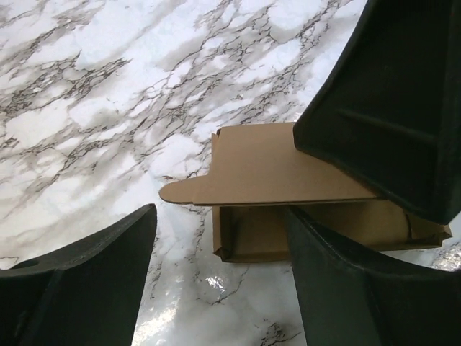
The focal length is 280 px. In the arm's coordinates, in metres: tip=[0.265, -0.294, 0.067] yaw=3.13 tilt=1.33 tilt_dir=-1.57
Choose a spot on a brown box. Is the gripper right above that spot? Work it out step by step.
Brown box: at (258, 176)
Where the gripper would land: (220, 212)
Gap right in the picture ≈ 0.020 m
Gap up in the picture ≈ 0.008 m
Picture right, in the arm's axes = (cos(yaw), sin(yaw)) = (cos(3.13), sin(3.13)) = (-1.000, 0.012)
Picture up, in the arm's axes = (-sin(yaw), cos(yaw)) = (-0.012, -1.000)
Move = gap right × picture right + gap up × picture up = 0.020 × (-1.000, 0.012) + 0.008 × (-0.012, -1.000) = (-0.020, -0.008) m
New position = tip + move = (0.265, -0.294) + (-0.020, -0.008) = (0.245, -0.302) m
Distance to move = √((-0.020)² + (-0.008)²) = 0.022 m
Lined up (within 0.02 m)? 0.022 ≥ 0.02, so no
